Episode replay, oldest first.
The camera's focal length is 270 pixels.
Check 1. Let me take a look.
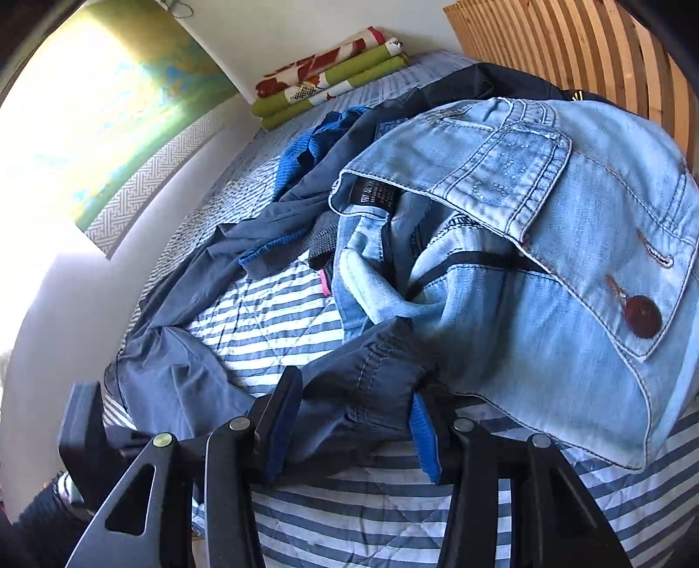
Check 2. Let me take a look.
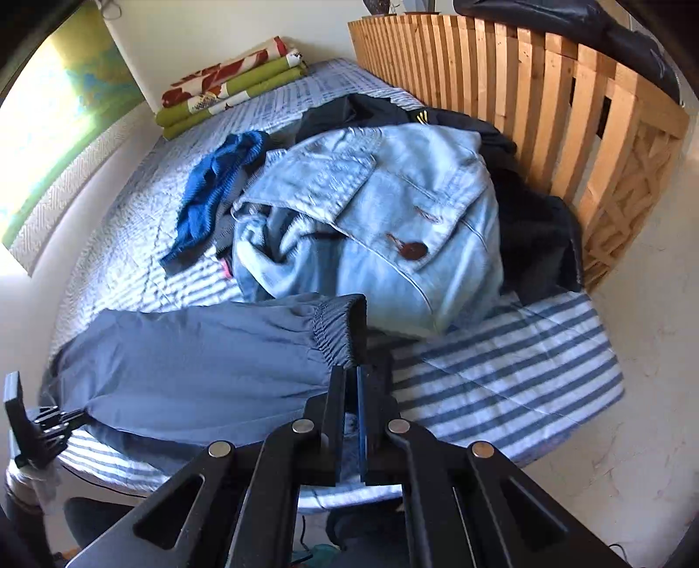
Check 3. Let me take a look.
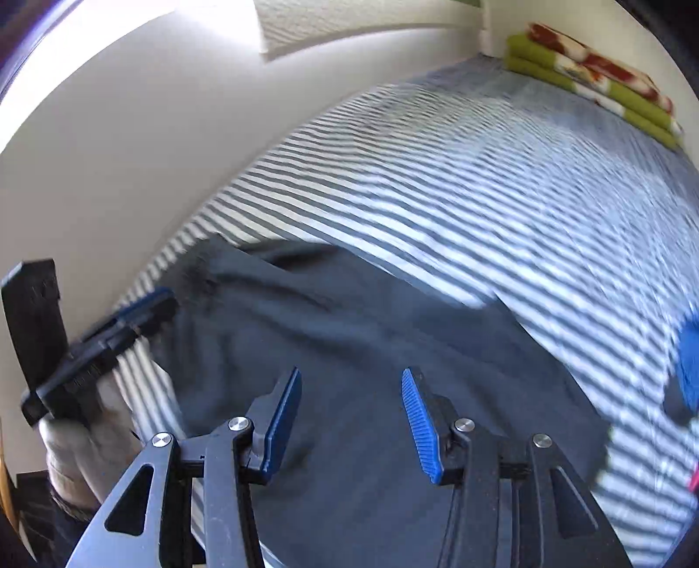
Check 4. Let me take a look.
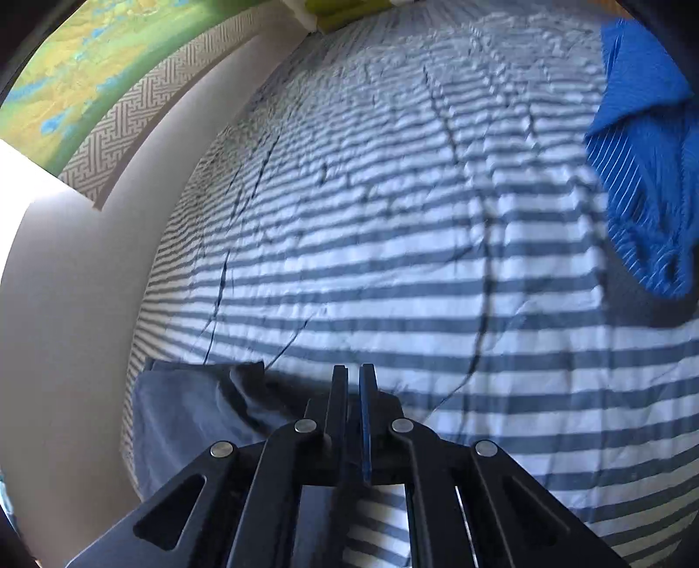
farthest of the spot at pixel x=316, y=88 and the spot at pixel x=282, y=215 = spot at pixel x=316, y=88
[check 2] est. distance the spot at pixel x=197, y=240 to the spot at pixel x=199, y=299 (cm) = 12.3
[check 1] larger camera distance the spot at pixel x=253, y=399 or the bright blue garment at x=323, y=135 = bright blue garment at x=323, y=135
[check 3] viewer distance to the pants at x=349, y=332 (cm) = 22.4
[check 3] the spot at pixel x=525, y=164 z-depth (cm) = 31.8
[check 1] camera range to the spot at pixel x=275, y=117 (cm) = 120.6
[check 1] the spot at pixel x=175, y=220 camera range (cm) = 100.5
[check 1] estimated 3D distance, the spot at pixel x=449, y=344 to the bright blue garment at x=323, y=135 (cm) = 33.0
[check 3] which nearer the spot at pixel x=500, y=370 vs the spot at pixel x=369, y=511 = spot at pixel x=369, y=511
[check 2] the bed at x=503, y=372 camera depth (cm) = 20.8
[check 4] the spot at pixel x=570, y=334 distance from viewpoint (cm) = 11.0
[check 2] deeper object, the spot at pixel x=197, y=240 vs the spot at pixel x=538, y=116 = spot at pixel x=197, y=240
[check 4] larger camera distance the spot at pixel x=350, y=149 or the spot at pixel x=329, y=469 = spot at pixel x=350, y=149
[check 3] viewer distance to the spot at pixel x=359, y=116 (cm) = 52.1
